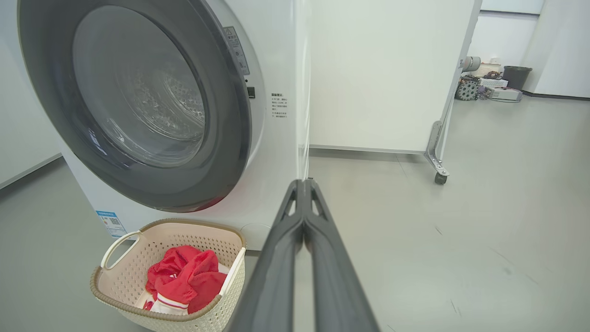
Prompt: Estimate depth: the spot at (97, 101).
(A) 638 mm (B) 295 mm (C) 434 mm (D) 939 mm
Response: (C) 434 mm

Prompt: Between the spot at (302, 139) and the spot at (97, 101), how far is it?
(A) 416 mm (B) 593 mm
Response: (A) 416 mm

Prompt: The spot at (147, 320) is how far from the camera?
(A) 1722 mm (B) 803 mm (C) 3693 mm (D) 374 mm
Response: (D) 374 mm

Prompt: Please verify whether the lens is less than 200 mm from the spot at (302, 139).
(A) No (B) Yes
Response: (A) No

